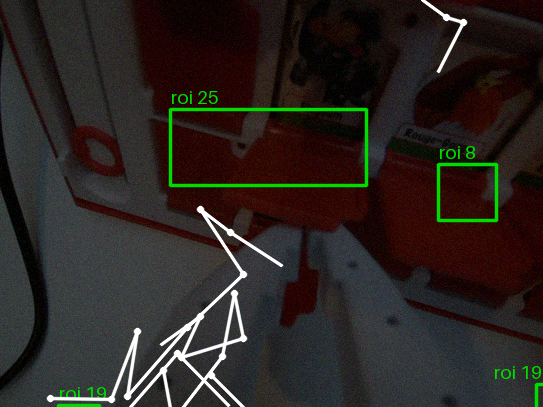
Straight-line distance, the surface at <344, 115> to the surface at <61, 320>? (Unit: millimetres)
around 142 millimeters

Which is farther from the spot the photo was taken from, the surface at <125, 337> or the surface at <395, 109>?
the surface at <125, 337>

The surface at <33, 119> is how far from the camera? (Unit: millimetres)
around 135 millimeters

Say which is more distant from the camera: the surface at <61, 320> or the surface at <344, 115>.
the surface at <61, 320>

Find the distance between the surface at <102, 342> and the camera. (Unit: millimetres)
around 124 millimeters

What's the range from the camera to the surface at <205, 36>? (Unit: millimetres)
around 66 millimeters

